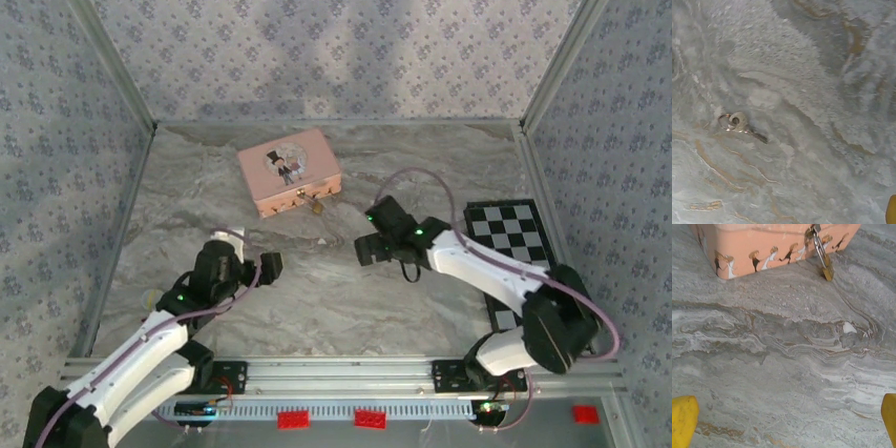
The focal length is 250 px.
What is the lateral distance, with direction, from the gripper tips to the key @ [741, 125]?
0.017 metres left
